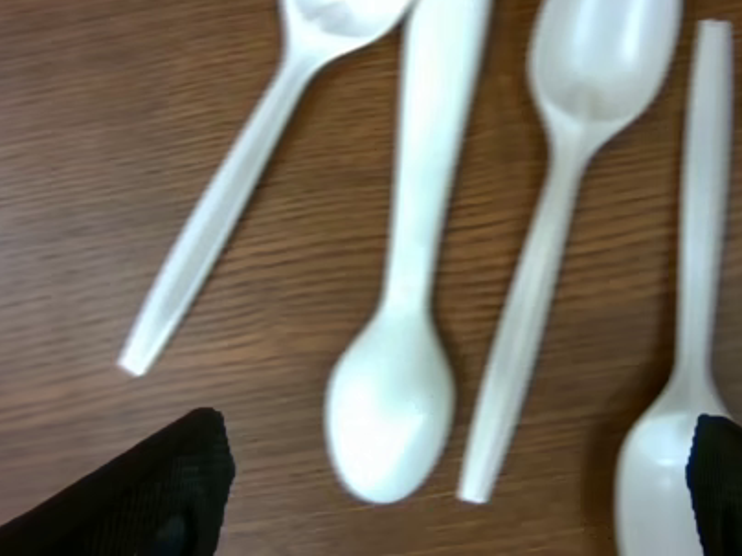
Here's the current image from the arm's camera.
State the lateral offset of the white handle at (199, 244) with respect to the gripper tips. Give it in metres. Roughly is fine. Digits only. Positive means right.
-0.07

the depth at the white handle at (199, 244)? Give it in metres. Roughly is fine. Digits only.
0.17

